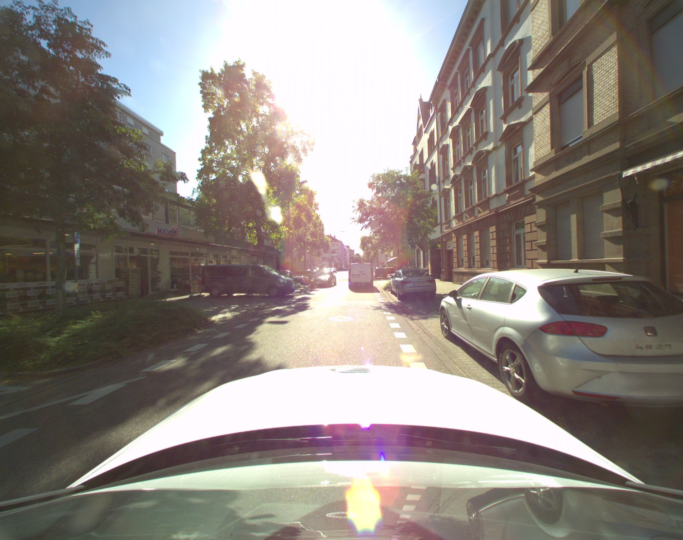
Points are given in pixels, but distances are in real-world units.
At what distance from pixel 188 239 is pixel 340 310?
14.2m

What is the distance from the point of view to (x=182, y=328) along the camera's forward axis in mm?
6651

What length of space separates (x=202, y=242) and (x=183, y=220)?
10.8 ft

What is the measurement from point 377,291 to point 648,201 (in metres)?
11.6

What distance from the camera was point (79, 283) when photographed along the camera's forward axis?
12485 millimetres

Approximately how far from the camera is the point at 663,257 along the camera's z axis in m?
6.47

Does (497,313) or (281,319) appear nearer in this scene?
(497,313)

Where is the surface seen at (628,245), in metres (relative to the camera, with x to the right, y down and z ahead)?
(7.63, -0.61, 6.91)

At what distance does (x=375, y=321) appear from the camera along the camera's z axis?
286 inches

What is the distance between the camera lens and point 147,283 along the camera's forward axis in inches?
660

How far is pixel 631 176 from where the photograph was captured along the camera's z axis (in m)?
6.75

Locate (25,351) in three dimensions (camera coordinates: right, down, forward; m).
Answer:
(-5.78, 1.47, 4.60)

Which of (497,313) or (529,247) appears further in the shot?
(529,247)

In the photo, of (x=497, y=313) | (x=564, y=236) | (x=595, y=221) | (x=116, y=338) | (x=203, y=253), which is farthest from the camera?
(x=203, y=253)

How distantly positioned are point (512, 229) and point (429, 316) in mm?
7809

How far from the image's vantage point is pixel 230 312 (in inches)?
391

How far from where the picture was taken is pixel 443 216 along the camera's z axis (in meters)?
22.2

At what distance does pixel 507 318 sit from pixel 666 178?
24.6ft

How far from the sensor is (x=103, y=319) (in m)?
5.88

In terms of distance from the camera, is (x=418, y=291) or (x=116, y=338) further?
(x=418, y=291)

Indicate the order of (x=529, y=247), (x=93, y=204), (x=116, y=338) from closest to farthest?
(x=116, y=338)
(x=93, y=204)
(x=529, y=247)

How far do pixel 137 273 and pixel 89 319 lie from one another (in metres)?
11.1

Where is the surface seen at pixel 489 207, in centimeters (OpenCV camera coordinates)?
(781, -328, 1394)
